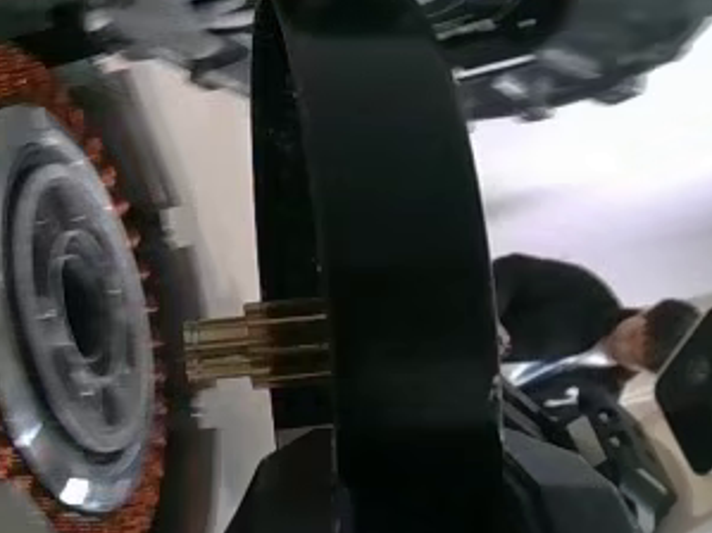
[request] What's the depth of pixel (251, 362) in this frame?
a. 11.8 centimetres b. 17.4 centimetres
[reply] a
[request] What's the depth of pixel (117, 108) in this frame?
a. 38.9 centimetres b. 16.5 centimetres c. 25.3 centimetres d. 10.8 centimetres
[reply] b
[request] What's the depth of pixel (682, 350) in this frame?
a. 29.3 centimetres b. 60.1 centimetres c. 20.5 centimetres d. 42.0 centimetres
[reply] a
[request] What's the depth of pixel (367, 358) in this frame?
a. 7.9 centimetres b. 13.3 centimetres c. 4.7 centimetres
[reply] a
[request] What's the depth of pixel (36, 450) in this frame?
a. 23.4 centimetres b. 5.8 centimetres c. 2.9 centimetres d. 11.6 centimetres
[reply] d
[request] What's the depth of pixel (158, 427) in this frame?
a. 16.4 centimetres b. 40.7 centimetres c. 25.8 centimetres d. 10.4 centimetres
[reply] a
